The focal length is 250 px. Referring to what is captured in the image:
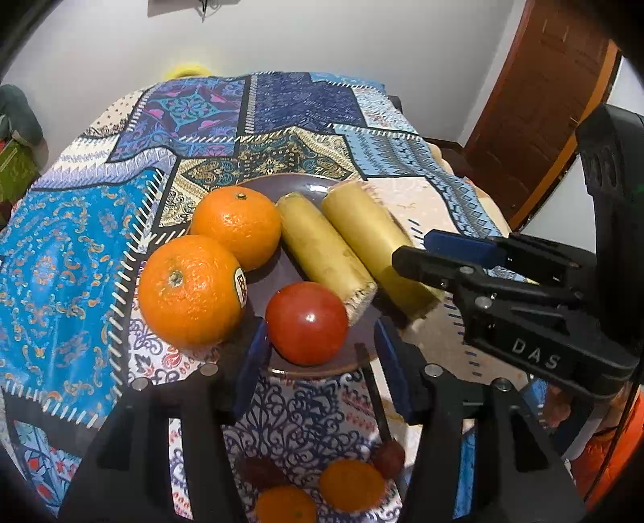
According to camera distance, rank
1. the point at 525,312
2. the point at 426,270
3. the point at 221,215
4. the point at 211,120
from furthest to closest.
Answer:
1. the point at 211,120
2. the point at 221,215
3. the point at 426,270
4. the point at 525,312

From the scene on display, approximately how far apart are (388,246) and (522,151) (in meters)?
1.973

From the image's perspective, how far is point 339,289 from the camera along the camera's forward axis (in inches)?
6.15

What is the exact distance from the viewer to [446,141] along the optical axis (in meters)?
1.774

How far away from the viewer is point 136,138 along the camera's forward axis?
9.44 inches

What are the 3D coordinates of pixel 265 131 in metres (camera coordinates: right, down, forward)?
(-0.082, -0.183, 0.316)

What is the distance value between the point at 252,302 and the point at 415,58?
1.643 m

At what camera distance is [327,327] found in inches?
5.00

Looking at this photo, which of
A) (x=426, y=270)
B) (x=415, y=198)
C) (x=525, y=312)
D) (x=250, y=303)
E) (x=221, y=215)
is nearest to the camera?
(x=525, y=312)

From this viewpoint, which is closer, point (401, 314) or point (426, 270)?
point (426, 270)

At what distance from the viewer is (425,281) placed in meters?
0.119

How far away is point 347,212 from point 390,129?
31.2cm

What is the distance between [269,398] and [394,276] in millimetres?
112

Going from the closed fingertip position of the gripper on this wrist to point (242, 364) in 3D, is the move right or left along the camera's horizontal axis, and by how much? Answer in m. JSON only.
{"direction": "left", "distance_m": 0.029}

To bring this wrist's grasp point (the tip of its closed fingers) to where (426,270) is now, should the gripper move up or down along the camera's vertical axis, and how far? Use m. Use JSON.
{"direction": "up", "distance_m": 0.029}

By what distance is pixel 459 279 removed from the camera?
9.9cm

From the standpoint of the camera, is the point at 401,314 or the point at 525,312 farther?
the point at 401,314

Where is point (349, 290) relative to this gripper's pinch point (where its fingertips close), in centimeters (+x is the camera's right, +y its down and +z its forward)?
(1.7, -1.5, 2.4)

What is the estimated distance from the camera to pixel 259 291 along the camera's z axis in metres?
0.175

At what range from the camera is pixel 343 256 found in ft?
0.546

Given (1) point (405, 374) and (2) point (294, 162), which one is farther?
(2) point (294, 162)

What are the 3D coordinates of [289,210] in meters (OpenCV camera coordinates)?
(-0.026, -0.038, 0.187)

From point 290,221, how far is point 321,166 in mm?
141

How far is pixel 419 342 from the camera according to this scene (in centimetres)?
17.8

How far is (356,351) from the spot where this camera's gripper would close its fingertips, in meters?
0.039

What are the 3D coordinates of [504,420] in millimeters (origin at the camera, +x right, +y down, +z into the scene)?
(51, 45, 44)
